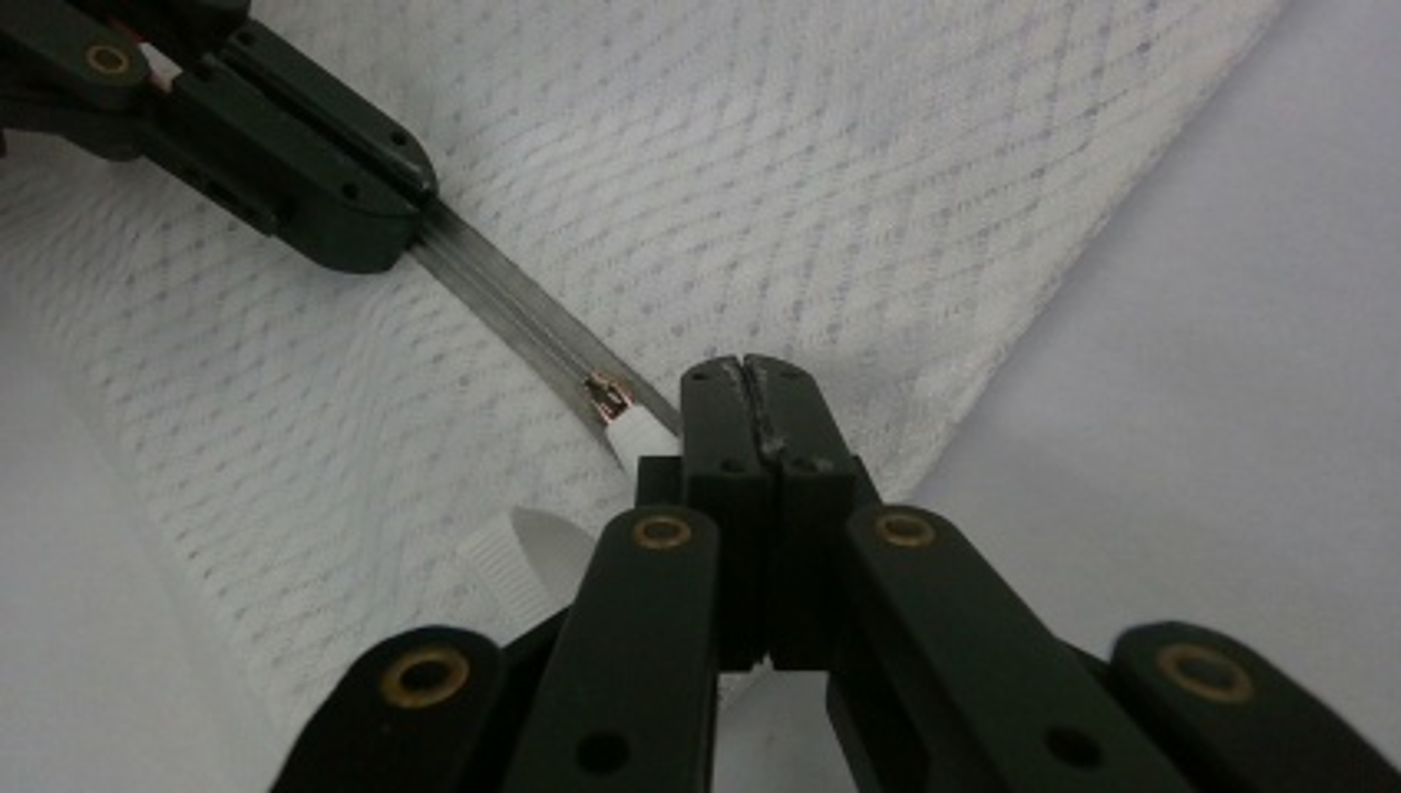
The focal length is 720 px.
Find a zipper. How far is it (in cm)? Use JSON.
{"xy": [589, 378], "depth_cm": 12.5}
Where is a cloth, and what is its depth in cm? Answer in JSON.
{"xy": [811, 183], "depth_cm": 12.7}
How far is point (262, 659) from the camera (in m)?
0.126
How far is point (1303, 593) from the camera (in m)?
0.091
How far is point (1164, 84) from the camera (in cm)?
11.6
